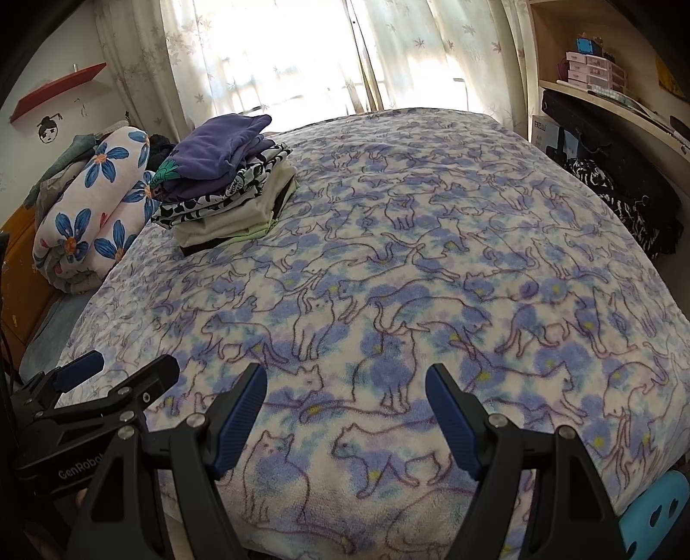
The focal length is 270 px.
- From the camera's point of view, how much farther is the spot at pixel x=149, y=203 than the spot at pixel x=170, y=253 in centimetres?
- 21.6 centimeters.
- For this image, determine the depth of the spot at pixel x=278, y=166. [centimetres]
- 56.6 centimeters.
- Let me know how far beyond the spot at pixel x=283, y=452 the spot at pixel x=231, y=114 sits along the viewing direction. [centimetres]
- 32.4 centimeters.
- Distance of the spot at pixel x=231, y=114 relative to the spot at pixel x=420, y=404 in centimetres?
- 76.7 centimeters.
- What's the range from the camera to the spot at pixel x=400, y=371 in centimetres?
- 26.8 centimeters.
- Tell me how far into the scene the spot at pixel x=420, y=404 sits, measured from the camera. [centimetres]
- 23.6 centimeters.
